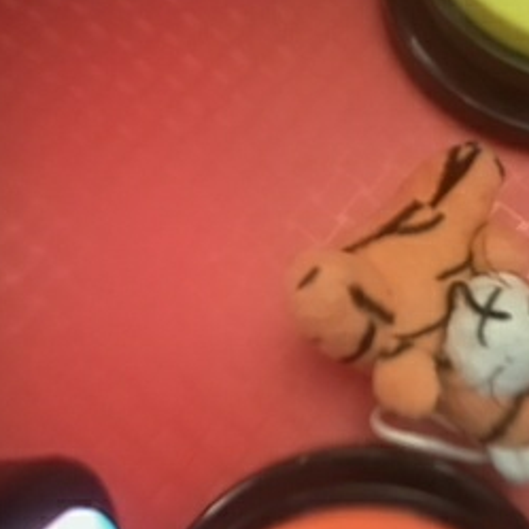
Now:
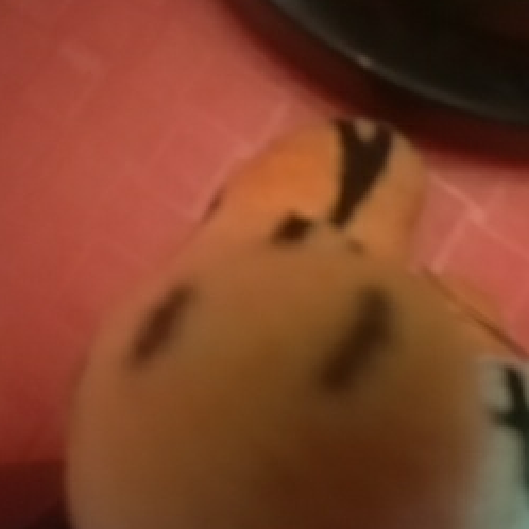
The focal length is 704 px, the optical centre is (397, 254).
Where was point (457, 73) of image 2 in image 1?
[512, 109]
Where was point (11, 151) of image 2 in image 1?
[303, 132]
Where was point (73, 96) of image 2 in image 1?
[333, 110]
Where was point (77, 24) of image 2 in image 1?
[337, 77]
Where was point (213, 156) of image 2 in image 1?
[395, 142]
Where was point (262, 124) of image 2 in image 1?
[419, 129]
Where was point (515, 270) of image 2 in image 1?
out of view
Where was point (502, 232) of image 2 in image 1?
out of view
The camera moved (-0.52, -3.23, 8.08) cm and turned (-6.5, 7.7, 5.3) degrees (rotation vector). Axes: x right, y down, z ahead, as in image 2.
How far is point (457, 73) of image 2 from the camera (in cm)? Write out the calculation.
In image 1: (512, 109)
Lens distortion: small
Without the rotation = (512, 109) rotated by (6.5, -7.7, -5.3) degrees = (401, 20)
Disparity in x = 401 − 457 = -56 px
Pixels from centre = 401 − 397 = 4 px
Depth = (focal length × move right − pixels from centre × move ahead) ÷ disparity = (704 × (-0.52) − 4 × 8.08) ÷ (-56) = (-366.08 − 32.32) ÷ (-56) = -398.4 ÷ (-56) = 7.1 cm
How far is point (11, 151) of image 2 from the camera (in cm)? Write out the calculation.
In image 1: (303, 132)
Lens distortion: too large to triangulate
Depth ≈ 7.4 cm
